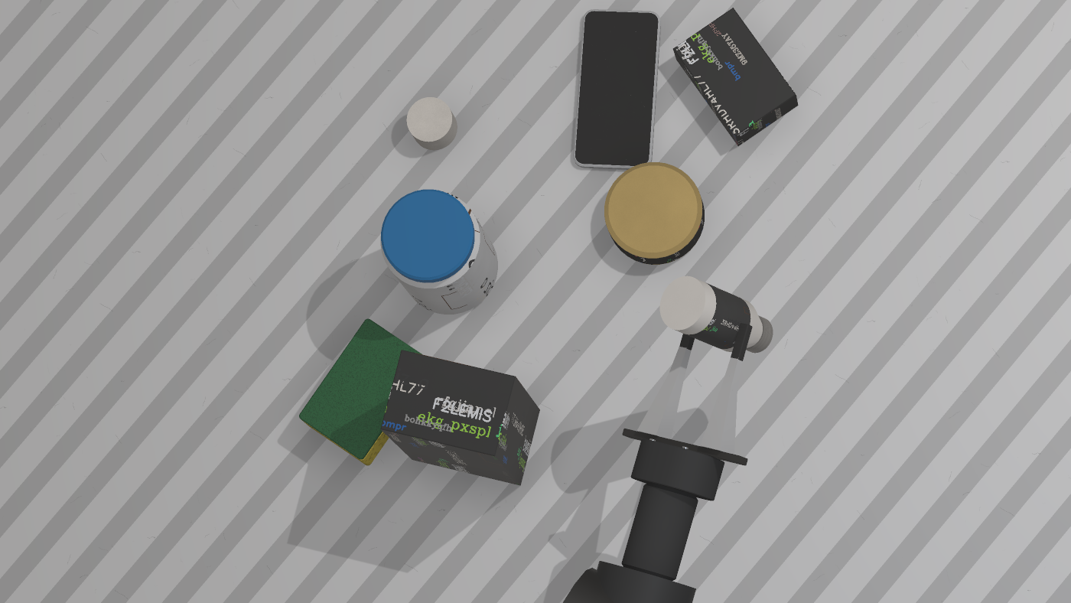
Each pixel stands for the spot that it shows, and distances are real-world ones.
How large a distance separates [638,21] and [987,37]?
30.4cm

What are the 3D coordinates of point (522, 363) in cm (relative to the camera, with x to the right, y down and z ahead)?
(-1.2, 5.4, 294.9)

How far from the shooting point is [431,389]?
278.4 cm

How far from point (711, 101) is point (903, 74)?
0.17 meters

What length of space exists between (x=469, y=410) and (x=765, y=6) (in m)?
0.48

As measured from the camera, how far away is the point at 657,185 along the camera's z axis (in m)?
2.93

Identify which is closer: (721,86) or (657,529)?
(657,529)

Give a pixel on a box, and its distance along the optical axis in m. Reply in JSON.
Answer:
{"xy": [460, 417], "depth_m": 2.776}

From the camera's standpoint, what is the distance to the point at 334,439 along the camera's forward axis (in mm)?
2914

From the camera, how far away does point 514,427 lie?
2.83 meters

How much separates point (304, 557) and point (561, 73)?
0.48 meters

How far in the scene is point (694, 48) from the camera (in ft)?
9.67

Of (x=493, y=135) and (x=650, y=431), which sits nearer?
(x=650, y=431)

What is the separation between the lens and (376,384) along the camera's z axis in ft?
9.58

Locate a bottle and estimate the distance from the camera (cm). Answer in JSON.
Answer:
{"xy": [712, 314], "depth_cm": 270.0}

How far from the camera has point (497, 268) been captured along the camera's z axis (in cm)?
296.0

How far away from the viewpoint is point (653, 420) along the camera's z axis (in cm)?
274.9

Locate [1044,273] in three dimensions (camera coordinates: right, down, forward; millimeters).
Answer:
(435, -24, 2908)
